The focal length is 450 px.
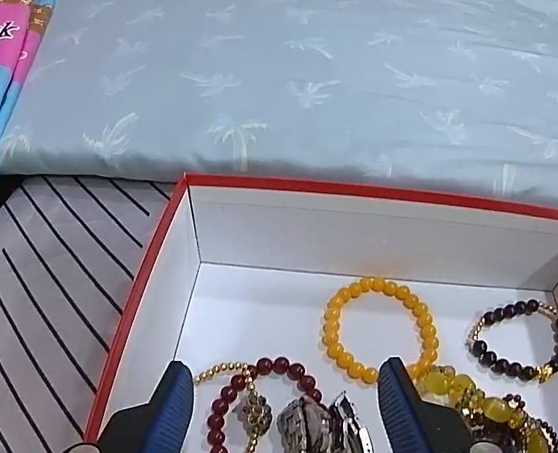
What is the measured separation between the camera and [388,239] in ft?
0.746

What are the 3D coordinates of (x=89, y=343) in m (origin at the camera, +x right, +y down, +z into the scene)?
(-0.099, 0.060, 0.212)

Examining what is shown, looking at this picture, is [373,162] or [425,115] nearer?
[373,162]

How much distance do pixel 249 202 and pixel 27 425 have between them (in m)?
0.158

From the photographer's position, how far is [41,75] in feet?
1.174

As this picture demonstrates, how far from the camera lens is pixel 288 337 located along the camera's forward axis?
0.724ft

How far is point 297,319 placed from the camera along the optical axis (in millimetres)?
229

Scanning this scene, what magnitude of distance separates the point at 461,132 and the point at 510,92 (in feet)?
0.371

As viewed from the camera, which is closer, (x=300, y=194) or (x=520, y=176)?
(x=300, y=194)

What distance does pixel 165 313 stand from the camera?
197 millimetres

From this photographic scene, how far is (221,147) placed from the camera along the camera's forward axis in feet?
0.913

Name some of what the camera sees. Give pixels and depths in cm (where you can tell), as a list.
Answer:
- thin gold bead bracelet [216, 422]
- red-rimmed box [136, 303]: 16.4 cm
- yellow bead bracelet [381, 325]
- silver watch [325, 437]: 16.7 cm
- striped bed cover [42, 288]: 23.6 cm

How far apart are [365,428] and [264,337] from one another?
7.0 centimetres

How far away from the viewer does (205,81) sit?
0.338m

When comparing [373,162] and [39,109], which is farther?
[39,109]

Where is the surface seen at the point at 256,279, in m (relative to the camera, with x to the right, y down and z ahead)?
(-0.013, 0.029, 0.247)

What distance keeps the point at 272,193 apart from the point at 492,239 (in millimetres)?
118

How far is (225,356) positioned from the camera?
21.2 cm
